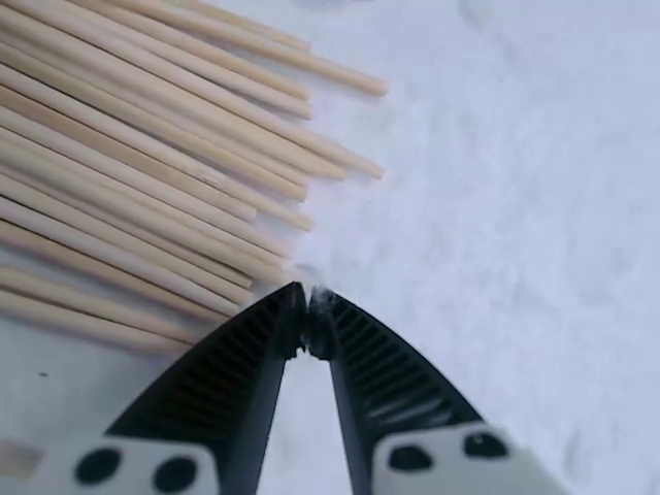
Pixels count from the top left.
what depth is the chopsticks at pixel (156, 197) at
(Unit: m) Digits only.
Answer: 0.153
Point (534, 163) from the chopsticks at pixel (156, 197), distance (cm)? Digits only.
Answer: 14.9
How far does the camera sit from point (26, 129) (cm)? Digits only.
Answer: 14.7
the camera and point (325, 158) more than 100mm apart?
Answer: Yes
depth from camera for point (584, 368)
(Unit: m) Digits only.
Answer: 0.186
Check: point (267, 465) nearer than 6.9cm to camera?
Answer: No
